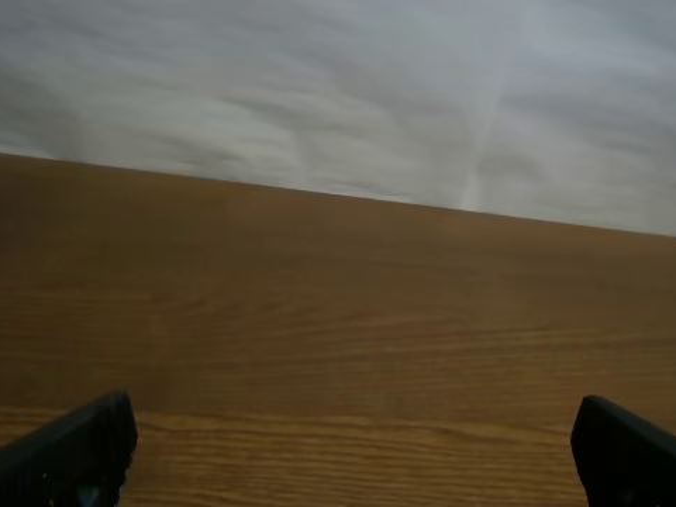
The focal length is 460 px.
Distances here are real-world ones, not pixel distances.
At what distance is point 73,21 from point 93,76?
6.0cm

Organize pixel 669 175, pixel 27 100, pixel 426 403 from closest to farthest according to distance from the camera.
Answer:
pixel 426 403 → pixel 27 100 → pixel 669 175

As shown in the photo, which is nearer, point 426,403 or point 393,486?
point 393,486

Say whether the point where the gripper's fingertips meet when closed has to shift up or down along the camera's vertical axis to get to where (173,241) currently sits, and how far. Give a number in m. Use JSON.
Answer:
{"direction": "up", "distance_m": 0.048}

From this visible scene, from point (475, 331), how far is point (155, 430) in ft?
0.916

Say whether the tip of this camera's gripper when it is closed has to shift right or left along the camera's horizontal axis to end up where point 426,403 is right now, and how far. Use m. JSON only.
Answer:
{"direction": "right", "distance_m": 0.063}

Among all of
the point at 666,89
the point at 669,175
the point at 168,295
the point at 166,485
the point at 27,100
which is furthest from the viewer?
the point at 669,175

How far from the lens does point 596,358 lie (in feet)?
1.352

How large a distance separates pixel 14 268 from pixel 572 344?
50.8 centimetres

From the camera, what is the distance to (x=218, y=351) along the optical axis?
34.9 cm

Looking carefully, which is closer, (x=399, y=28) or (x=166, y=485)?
(x=166, y=485)

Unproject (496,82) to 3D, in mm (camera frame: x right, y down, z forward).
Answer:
(207, -223, 588)

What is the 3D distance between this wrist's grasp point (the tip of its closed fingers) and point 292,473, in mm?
201

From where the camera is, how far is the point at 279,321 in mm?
390

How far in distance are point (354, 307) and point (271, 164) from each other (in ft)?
0.940

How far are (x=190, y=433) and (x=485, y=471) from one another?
0.189m

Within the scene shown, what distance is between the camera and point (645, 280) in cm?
56.6

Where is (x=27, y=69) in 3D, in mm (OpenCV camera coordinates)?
(-369, -219, 548)

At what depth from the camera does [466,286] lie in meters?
0.487

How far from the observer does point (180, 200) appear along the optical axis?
1.830 ft

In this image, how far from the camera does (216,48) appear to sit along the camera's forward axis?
0.549 meters

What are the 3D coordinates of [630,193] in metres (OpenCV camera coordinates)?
(0.447, -0.091, 0.683)

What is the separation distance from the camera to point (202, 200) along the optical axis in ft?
1.857

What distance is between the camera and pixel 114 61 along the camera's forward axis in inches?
21.64

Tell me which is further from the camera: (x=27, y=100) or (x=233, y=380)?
(x=27, y=100)

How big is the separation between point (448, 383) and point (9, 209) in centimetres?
47.1

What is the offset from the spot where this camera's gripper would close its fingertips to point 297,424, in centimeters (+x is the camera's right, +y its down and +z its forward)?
(-2.9, 7.7, 20.6)
